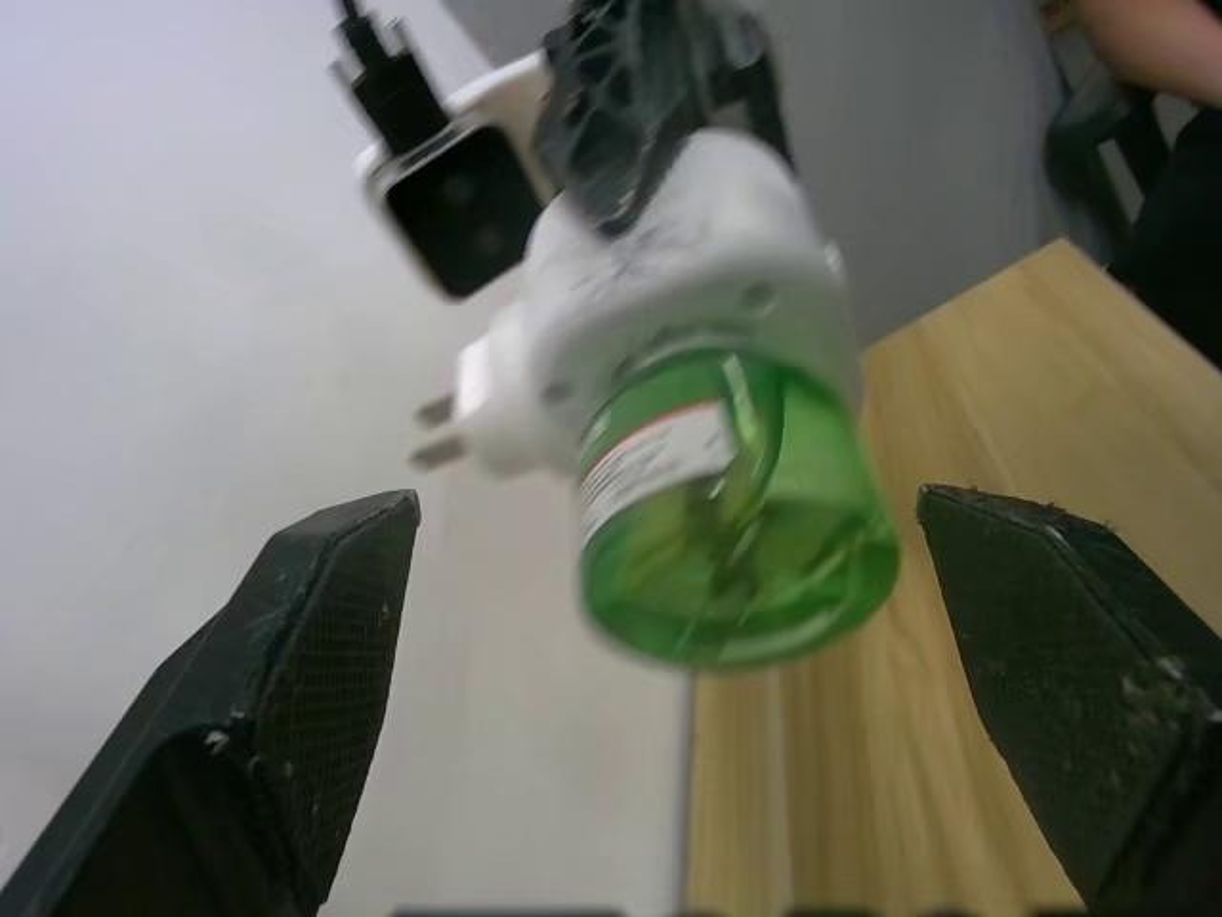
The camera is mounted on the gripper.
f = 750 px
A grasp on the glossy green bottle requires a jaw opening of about 39 millimetres.
